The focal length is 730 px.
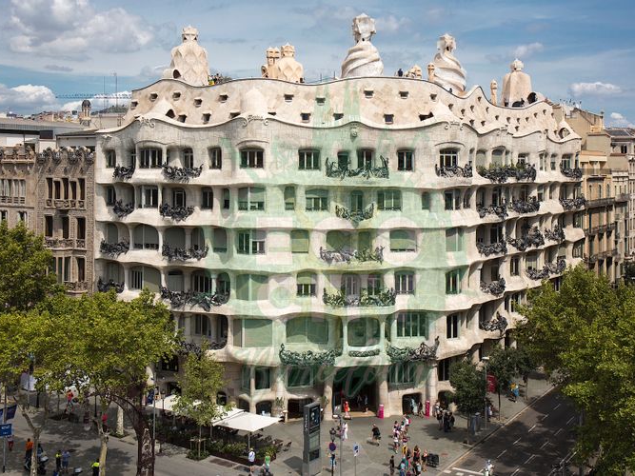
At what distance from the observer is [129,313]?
49558 millimetres

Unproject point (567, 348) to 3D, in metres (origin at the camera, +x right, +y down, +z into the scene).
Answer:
(18.26, 8.09, 53.07)

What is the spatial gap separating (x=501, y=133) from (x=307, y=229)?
80.2ft

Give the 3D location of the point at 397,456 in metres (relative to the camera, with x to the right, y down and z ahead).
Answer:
(6.20, 16.94, 56.79)

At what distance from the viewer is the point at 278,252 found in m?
62.9

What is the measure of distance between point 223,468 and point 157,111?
109 ft

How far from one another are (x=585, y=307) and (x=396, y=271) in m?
16.3

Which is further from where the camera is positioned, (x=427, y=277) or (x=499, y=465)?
(x=427, y=277)

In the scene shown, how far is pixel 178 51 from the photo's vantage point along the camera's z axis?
75.9 meters

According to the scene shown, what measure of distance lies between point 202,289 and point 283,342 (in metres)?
9.57

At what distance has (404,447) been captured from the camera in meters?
55.5

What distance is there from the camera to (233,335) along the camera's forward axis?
2518 inches

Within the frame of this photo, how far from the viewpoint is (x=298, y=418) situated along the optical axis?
65.6 meters

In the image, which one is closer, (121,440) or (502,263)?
(121,440)

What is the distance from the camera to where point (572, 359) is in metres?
45.8

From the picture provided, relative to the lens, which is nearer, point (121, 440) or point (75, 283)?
point (121, 440)

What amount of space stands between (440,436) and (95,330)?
99.1 ft

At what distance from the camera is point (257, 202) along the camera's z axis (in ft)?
208

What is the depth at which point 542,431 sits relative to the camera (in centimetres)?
6224

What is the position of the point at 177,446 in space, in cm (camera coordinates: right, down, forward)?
(-1129, 1687, 5965)

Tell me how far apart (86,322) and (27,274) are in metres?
24.2
